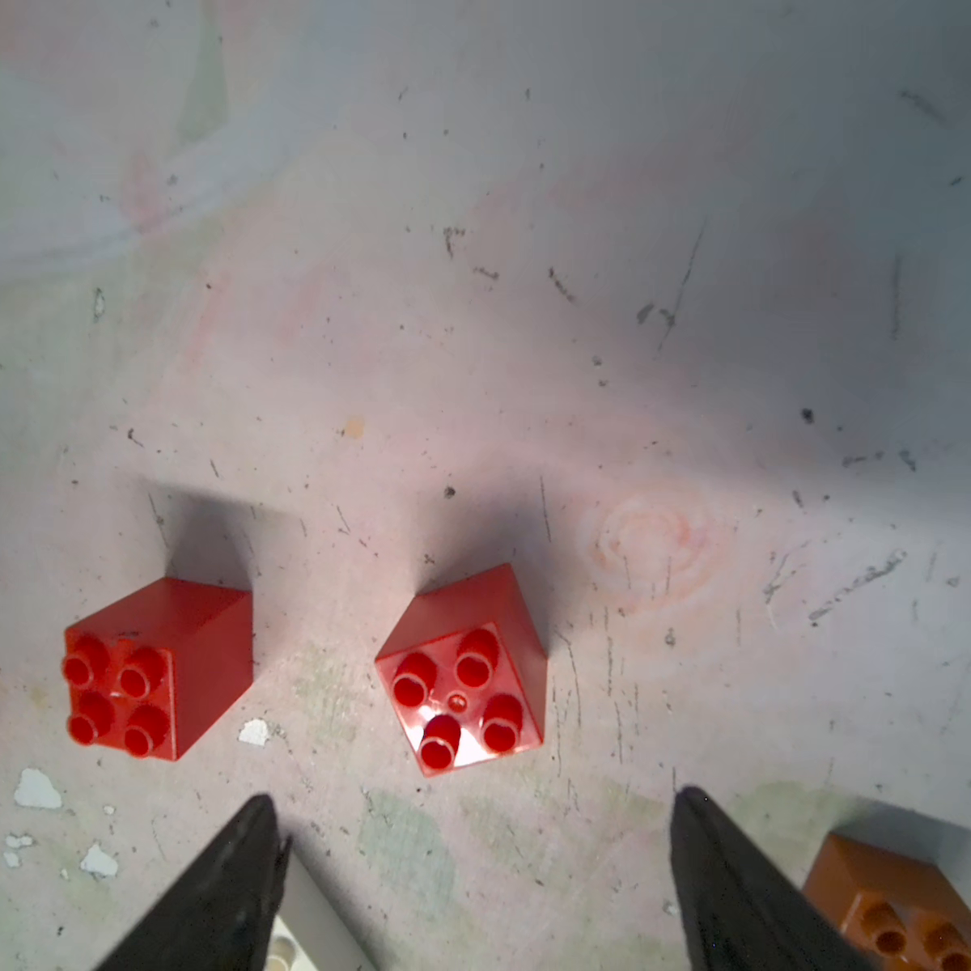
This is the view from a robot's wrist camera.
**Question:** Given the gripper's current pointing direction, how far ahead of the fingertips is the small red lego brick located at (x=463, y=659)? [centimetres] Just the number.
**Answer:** 3.7

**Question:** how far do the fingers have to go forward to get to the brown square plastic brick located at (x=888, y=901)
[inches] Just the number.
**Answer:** 1.0

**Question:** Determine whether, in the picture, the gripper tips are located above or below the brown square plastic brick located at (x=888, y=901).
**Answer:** above

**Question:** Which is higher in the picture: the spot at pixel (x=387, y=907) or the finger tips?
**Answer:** the finger tips

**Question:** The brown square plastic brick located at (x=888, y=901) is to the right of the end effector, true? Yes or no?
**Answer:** yes

